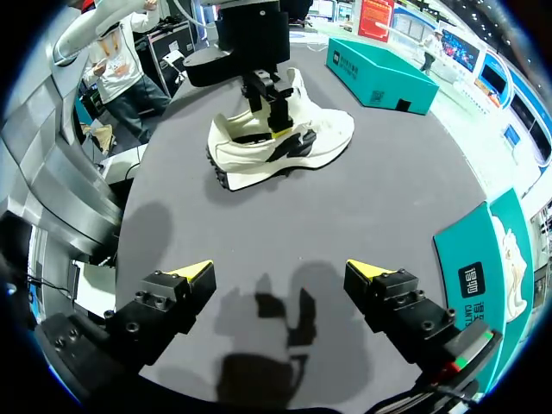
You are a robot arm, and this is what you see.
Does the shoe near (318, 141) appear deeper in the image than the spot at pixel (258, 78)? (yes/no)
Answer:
Yes.
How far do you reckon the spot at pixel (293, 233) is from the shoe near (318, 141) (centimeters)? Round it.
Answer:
16 centimeters.
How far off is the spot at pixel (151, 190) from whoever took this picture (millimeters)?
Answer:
315 millimeters.
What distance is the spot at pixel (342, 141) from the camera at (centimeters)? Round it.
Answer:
32 centimeters.
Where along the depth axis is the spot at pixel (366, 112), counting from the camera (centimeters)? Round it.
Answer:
43 centimeters.
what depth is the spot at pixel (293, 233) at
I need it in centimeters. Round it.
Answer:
27 centimeters.
